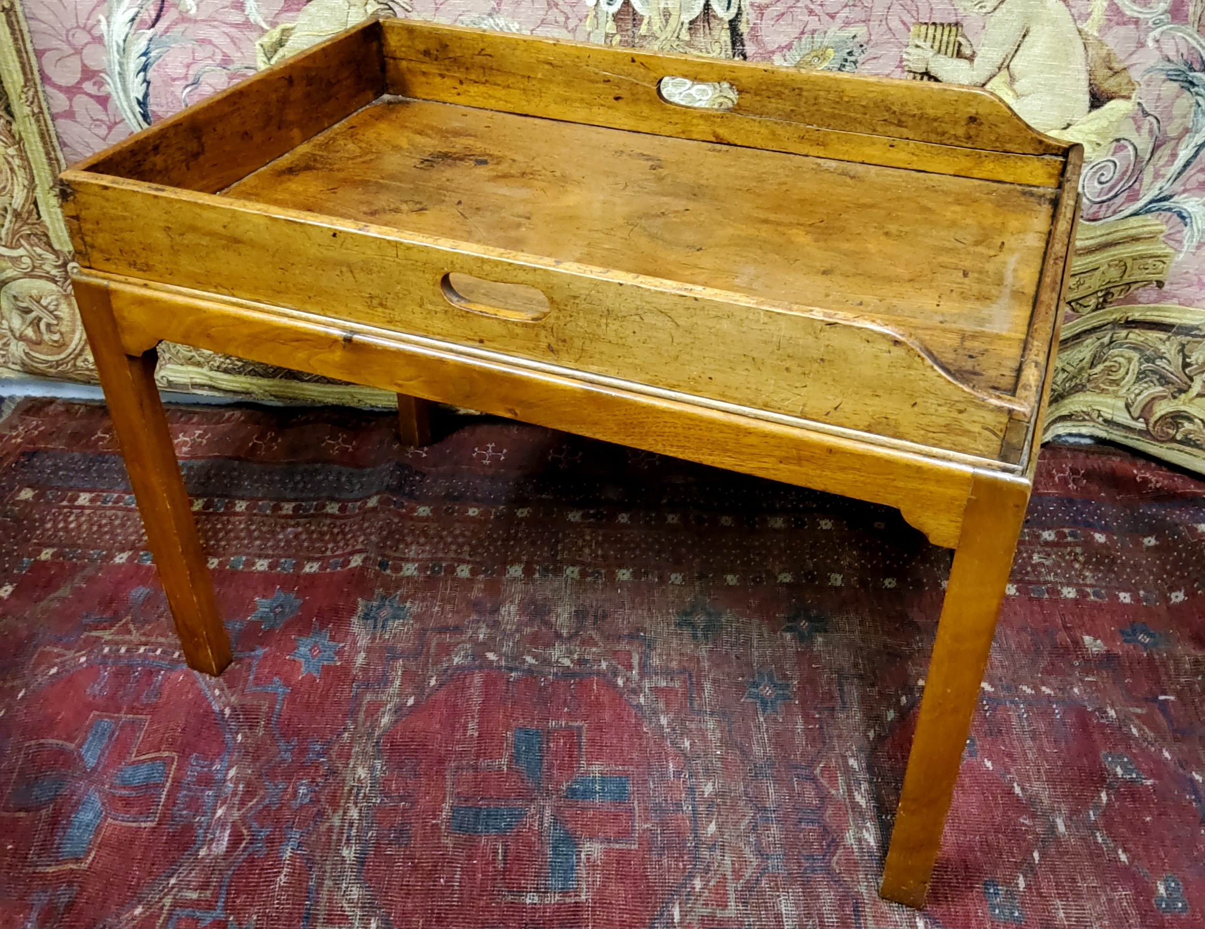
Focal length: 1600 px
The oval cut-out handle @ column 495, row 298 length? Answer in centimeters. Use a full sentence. Judging from the image, the oval cut-out handle @ column 495, row 298 is about 8.5 cm long.
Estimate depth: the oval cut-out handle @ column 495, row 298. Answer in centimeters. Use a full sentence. From where the picture was taken, the oval cut-out handle @ column 495, row 298 is about 119.4 cm away.
